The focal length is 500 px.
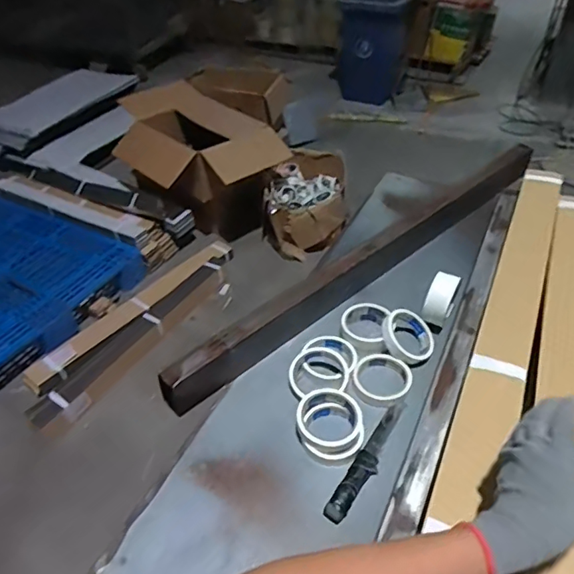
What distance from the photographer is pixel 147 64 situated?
2.205 m

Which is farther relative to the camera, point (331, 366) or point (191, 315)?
point (191, 315)

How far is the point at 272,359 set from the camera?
2.576ft

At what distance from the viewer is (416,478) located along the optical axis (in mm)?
581

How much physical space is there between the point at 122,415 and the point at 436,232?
103.7 cm

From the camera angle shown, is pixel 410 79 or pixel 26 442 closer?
pixel 26 442

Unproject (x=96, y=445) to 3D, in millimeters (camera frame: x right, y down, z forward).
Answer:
(-554, 461, 1455)

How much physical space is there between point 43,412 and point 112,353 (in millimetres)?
248

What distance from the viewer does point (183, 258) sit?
180.2cm

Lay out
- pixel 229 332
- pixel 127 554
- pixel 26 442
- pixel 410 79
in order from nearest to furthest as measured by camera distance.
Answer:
pixel 127 554 → pixel 229 332 → pixel 26 442 → pixel 410 79

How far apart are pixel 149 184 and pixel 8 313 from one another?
60.1 cm

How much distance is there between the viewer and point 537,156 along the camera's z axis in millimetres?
2305

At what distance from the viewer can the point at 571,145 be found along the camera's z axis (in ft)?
7.796

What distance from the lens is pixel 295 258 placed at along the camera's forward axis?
6.110 ft

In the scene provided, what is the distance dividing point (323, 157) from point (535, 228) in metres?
1.315

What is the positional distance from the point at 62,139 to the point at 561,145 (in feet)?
7.145

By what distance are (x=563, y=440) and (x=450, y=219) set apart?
2.128 feet

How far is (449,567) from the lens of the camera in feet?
1.221

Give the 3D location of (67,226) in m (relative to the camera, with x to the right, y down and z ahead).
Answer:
(-0.720, -0.197, 1.639)

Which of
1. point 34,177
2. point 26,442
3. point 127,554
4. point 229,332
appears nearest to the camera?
point 127,554

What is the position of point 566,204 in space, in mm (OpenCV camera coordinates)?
(512, -152, 916)

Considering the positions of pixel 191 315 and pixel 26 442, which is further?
pixel 191 315

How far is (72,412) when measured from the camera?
1418 millimetres
